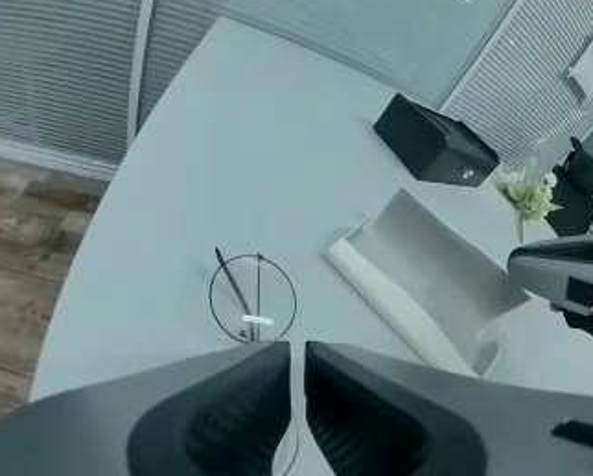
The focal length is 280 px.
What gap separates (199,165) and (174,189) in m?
0.041

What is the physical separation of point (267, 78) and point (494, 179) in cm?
65.5

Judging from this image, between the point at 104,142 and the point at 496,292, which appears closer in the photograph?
the point at 496,292

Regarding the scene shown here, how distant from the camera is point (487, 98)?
1.014 metres

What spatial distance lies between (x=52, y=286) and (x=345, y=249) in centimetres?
105.0

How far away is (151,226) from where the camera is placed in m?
0.182

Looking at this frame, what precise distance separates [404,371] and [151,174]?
21.8cm

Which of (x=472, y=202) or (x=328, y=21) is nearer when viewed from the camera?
(x=472, y=202)

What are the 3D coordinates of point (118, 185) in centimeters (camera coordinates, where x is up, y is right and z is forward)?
(3.7, -13.4, 18.8)

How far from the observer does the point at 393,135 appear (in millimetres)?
453

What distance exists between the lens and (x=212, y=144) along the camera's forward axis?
10.38 inches

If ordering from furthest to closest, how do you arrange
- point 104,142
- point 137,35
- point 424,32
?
point 104,142 > point 424,32 > point 137,35

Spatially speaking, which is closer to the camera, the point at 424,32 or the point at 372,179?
the point at 372,179

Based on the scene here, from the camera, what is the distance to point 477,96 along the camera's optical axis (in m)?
1.002

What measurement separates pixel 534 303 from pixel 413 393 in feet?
1.436

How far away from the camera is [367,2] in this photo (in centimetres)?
68.8

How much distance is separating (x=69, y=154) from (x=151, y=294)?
1.260 metres

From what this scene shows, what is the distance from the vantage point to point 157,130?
0.797 feet

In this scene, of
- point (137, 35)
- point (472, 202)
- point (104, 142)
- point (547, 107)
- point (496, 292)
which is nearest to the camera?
point (496, 292)

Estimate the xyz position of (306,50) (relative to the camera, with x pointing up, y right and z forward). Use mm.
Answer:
(565, 29, 733)

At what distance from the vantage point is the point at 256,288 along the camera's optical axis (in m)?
0.188

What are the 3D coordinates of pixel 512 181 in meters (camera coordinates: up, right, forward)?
(0.138, 0.574, 0.616)

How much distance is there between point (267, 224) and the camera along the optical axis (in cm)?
22.9
